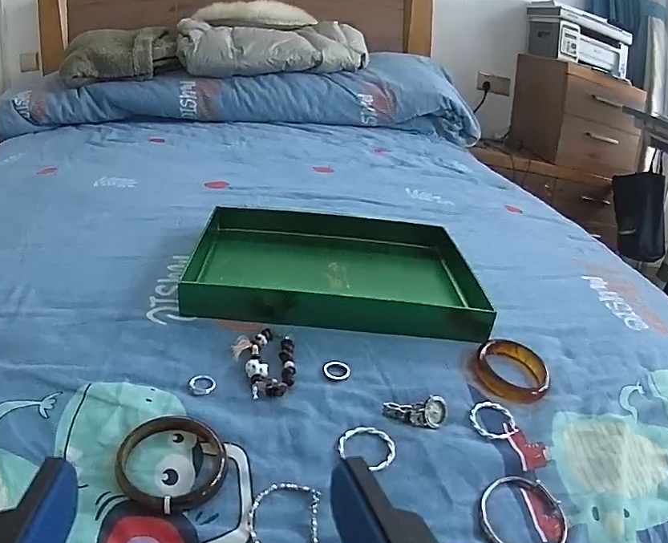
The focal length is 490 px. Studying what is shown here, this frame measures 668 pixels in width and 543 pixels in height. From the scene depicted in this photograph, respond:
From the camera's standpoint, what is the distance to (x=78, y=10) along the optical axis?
1.56 metres

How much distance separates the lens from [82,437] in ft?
0.97

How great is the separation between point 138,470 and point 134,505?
1.08 inches

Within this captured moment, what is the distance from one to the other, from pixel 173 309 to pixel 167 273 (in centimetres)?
8.1

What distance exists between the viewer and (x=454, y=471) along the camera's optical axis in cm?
31.6

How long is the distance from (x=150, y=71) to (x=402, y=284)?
3.816 feet

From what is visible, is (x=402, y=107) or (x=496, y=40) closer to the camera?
(x=402, y=107)

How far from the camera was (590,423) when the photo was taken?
37.5 centimetres

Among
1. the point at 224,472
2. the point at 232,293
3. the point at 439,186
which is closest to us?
the point at 224,472

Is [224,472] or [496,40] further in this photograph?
[496,40]

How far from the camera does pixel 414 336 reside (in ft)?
1.49

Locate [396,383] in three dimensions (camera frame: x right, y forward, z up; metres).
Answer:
(0.053, 0.391, -0.088)

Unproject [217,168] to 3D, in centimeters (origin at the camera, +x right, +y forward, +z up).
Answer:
(-21.3, 90.4, 19.7)

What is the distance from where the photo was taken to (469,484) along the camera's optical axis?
0.31 m

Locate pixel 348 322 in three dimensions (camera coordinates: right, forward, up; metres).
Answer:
(0.013, 0.444, -0.046)

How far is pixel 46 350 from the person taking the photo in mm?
365

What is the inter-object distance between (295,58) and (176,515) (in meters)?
1.39

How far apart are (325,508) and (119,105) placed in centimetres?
136.2

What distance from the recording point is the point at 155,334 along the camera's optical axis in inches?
15.92

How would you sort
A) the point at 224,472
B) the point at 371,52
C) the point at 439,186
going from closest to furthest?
the point at 224,472 < the point at 439,186 < the point at 371,52

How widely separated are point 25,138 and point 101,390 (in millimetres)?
1203

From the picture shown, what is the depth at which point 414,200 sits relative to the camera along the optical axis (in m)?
0.87

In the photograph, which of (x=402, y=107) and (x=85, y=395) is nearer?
(x=85, y=395)
